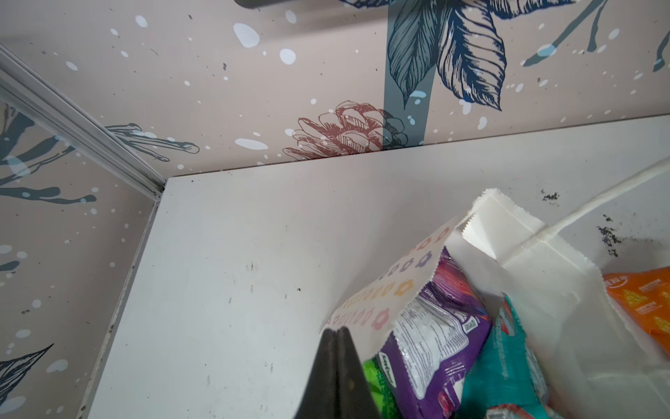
[request] Suppose a camera move to centre the paper bag at pixel (603, 365) is too small. Which side of centre will the paper bag at pixel (603, 365) still be on, left or right?
[reply] right
[request] Compared with the left side of the image, does the right side show more or less of the paper bag at pixel (603, 365)?
[reply] more
[request] Relative to the purple packet at pixel (429, 352), is a rightward gripper move in the camera view a move toward or away from it?
[reply] toward
